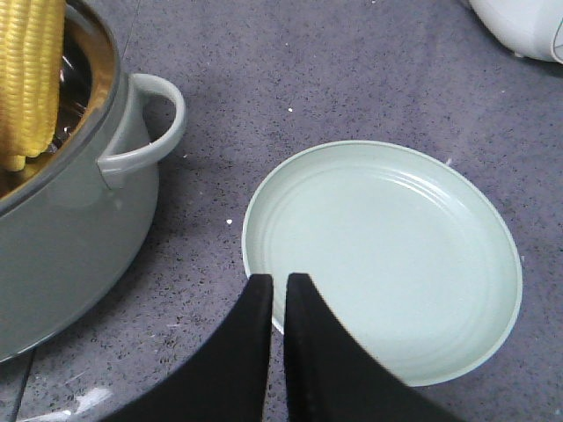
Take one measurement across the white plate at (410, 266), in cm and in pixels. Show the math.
Physical size ≈ 19.5 cm
Edge pixels: (252, 200), (517, 312)
Size in the image = √((517 - 252)² + (312 - 200)²) = 288 px
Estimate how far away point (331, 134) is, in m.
0.421
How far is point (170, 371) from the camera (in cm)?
28.3
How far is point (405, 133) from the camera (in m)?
0.427
